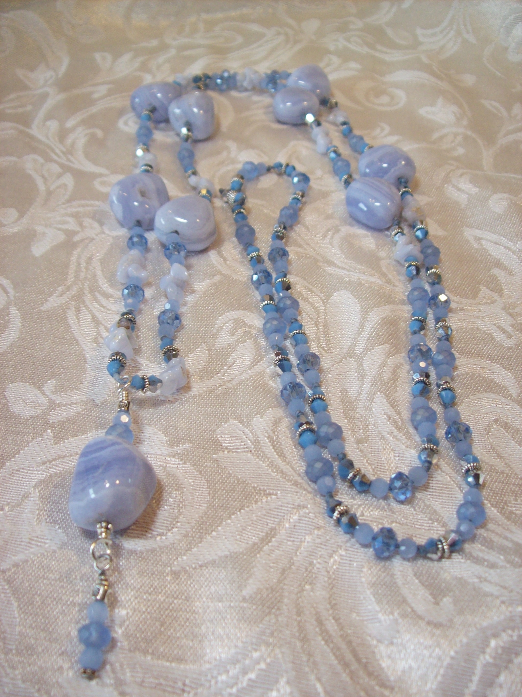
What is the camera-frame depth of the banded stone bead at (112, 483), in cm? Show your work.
Edge pixels: (113, 436), (114, 529)
Physical size parallel to the image plane ≈ 1.9 cm
Size in pixels = √((114 - 113)² + (529 - 436)²) = 93 px
Focal length ≈ 720 px
Depth = focal length · physical size / size in pixels = 720 · 1.9 / 93 = 14.7 cm
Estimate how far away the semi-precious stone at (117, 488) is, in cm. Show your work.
Edge pixels: (113, 436), (113, 529)
Physical size parallel to the image plane ≈ 1.9 cm
Size in pixels = 529 - 436 = 93 px
Depth = focal length · physical size / size in pixels = 720 · 1.9 / 93 = 14.7 cm
